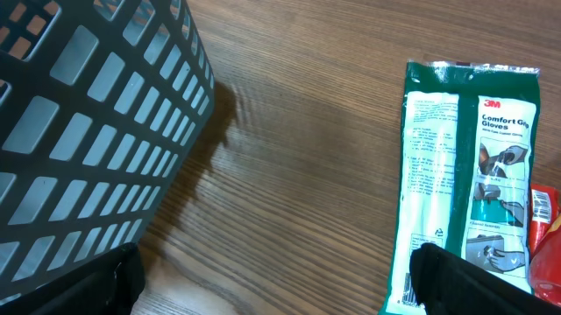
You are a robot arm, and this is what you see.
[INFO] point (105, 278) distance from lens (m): 0.075
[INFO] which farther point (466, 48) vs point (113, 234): point (466, 48)
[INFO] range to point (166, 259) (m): 0.318
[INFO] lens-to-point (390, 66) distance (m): 0.339
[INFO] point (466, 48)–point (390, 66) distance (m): 0.092
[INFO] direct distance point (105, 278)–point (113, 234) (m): 0.188
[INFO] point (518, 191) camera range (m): 0.284
